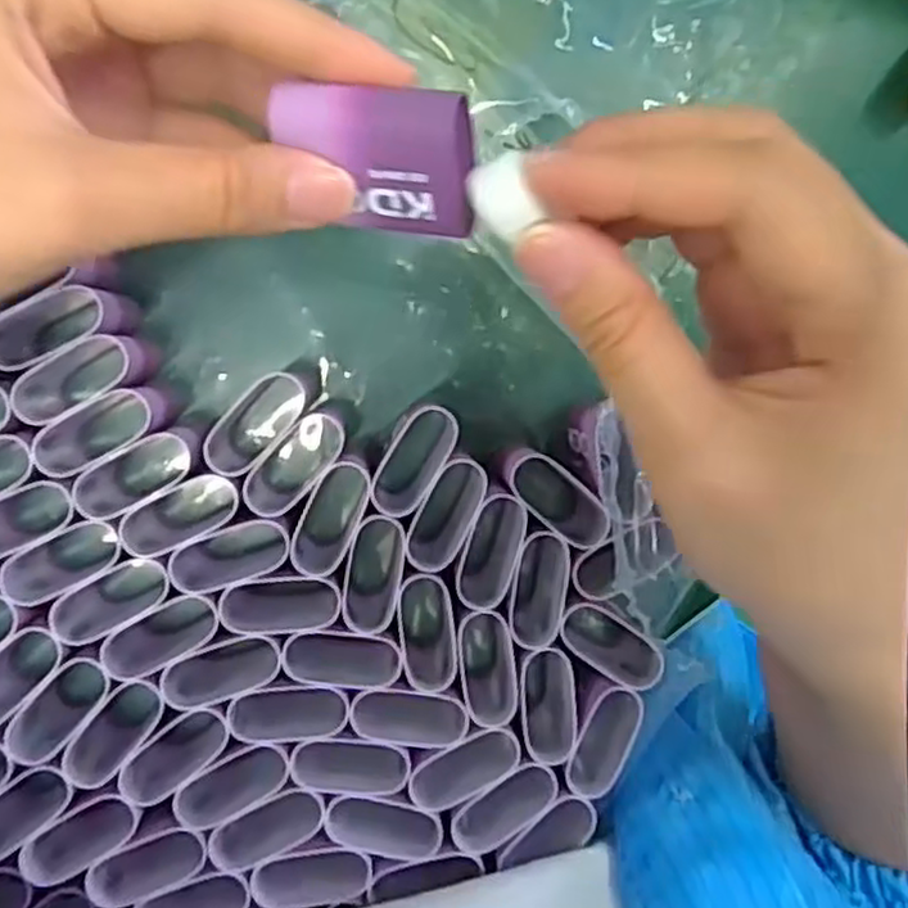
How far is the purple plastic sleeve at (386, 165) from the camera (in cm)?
19.2
